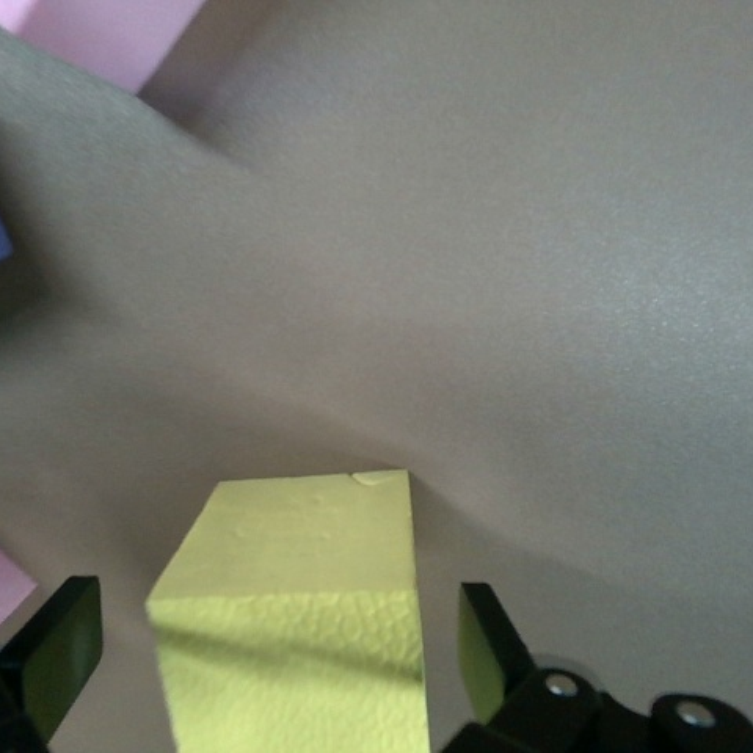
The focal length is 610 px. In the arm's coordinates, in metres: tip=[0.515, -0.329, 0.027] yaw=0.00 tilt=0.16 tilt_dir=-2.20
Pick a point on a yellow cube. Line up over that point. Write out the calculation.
Yellow cube: at (291, 604)
Spot straight below the gripper: (280, 613)
Offset right in the image ≈ 0.009 m
Offset up in the image ≈ 0.024 m
Image right, in the arm's axes = (cos(yaw), sin(yaw)) = (cos(0.00), sin(0.00)) = (1.000, 0.000)
Image up, in the arm's axes = (-sin(yaw), cos(yaw)) = (0.000, 1.000)
Move = offset right × image right + offset up × image up = 0.009 × (1.000, 0.000) + 0.024 × (0.000, 1.000) = (0.009, 0.024) m
New position = tip + move = (0.515, -0.329) + (0.009, 0.024) = (0.524, -0.305) m
Length of the move = √(0.009² + 0.024²) = 0.026 m
Lined up already (within 0.02 m)? 0.026 ≥ 0.02, so no
